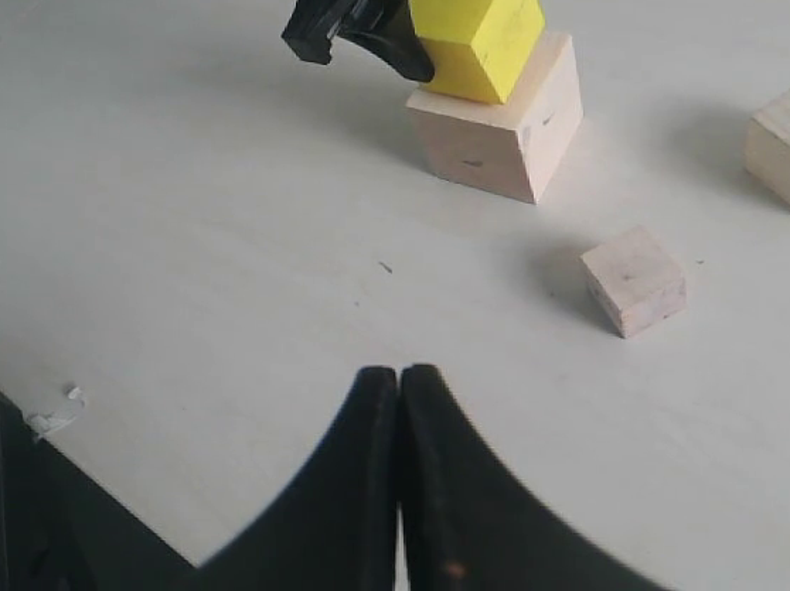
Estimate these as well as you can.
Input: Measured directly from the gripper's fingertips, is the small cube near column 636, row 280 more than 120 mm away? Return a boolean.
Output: true
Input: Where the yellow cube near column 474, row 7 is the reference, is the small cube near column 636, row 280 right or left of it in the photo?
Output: right
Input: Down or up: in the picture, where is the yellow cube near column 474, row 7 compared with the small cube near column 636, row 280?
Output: up
